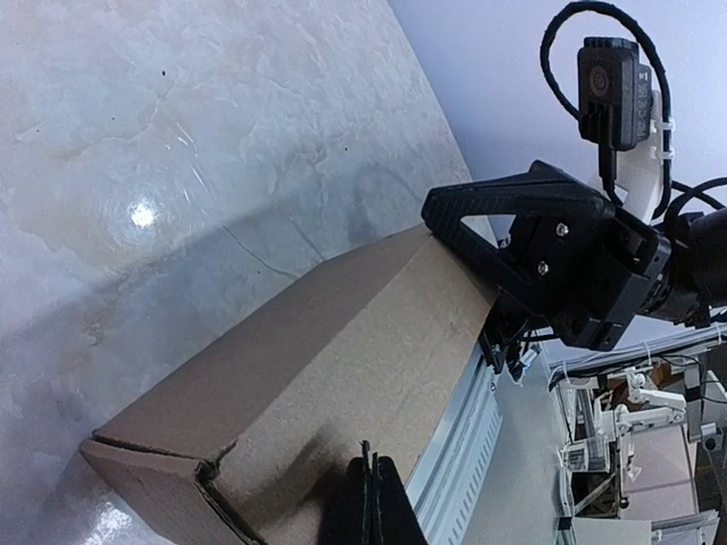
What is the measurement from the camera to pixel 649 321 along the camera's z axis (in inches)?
24.18

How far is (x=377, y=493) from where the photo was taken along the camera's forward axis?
7.5 cm

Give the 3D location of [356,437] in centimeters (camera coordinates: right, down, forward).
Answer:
(-0.2, 4.3, 9.9)

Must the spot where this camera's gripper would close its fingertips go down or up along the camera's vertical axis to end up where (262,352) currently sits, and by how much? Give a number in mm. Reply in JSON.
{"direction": "up", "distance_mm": 25}

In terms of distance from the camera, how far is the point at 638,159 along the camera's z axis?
0.163 m

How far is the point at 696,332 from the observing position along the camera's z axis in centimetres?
56.1

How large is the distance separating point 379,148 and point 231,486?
0.340 meters

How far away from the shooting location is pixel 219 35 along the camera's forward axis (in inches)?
8.77

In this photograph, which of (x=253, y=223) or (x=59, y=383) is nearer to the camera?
(x=59, y=383)

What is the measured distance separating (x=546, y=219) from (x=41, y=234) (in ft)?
0.718

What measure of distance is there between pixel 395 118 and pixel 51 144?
14.02 inches

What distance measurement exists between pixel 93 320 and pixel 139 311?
0.84 inches

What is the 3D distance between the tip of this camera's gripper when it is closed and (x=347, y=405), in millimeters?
19

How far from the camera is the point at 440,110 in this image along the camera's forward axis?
0.572 meters

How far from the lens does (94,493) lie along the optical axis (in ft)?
0.358

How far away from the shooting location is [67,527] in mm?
95

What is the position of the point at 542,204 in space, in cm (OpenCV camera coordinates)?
(8.0, -3.1, 16.6)

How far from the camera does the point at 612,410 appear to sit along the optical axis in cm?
114.9

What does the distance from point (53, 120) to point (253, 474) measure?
0.533 ft

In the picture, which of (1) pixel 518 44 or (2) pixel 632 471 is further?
(2) pixel 632 471

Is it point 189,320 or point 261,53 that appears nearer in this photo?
point 189,320

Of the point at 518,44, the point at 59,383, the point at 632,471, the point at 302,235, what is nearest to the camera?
the point at 59,383

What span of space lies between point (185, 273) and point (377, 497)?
13.8 cm

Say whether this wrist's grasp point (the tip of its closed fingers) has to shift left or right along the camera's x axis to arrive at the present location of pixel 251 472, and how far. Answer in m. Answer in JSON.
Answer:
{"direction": "left", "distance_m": 0.024}

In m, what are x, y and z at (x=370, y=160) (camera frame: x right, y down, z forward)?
(0.006, -0.099, 0.343)

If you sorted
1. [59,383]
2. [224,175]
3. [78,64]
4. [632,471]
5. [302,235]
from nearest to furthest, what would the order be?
1. [59,383]
2. [78,64]
3. [224,175]
4. [302,235]
5. [632,471]

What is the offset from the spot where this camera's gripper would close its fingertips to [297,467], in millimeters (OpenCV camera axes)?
(-16, -7, -12)
